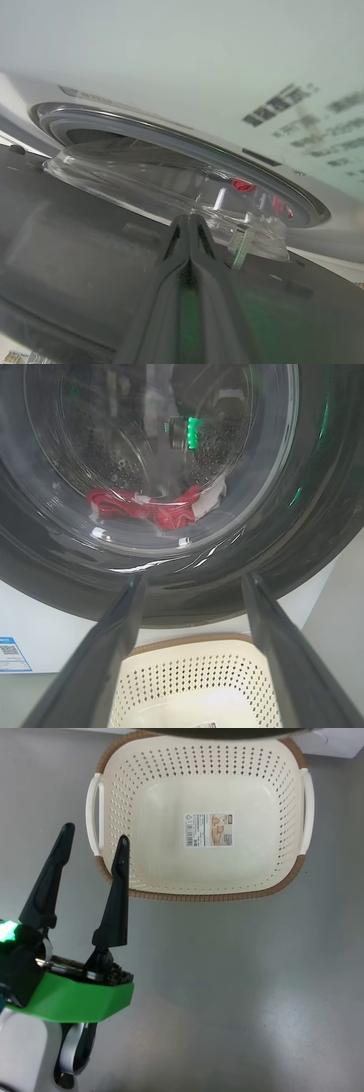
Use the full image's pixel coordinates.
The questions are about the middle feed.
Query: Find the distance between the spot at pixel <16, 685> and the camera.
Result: ~46.5 centimeters
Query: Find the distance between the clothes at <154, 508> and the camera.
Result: ~35.0 centimeters
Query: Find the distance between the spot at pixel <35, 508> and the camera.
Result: ~28.6 centimeters
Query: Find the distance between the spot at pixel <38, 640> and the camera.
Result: ~40.7 centimeters
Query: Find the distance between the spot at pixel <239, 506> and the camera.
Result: ~29.8 centimeters
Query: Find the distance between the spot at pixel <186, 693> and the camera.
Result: ~44.9 centimeters
